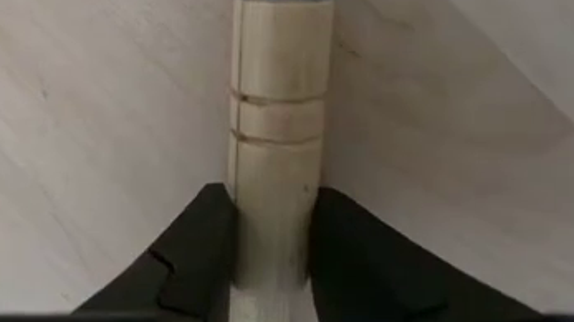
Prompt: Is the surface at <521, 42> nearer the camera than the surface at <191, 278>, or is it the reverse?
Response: The surface at <191, 278>

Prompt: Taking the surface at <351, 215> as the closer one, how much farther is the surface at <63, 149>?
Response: About 0.8in

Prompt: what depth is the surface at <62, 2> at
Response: About 4.0in

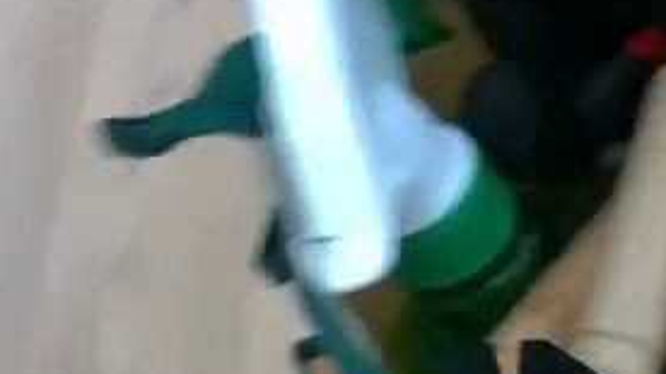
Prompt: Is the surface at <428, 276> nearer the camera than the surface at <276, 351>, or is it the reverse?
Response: The surface at <428, 276>

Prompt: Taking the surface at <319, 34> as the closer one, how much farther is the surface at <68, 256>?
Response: About 8.0in

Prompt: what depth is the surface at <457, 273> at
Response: About 5.0in

